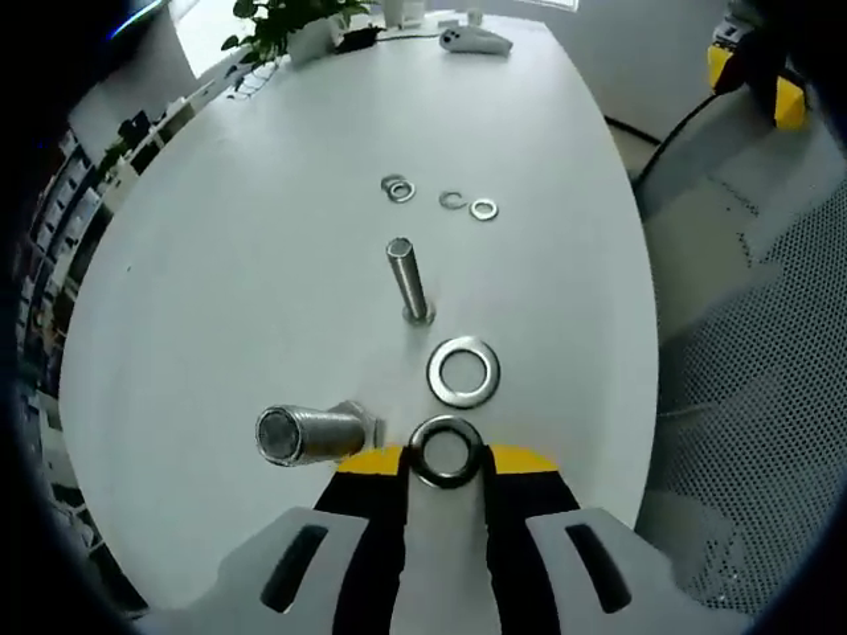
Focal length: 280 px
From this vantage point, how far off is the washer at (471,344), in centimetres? 14.6 cm.
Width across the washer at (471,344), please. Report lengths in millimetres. 37 mm.
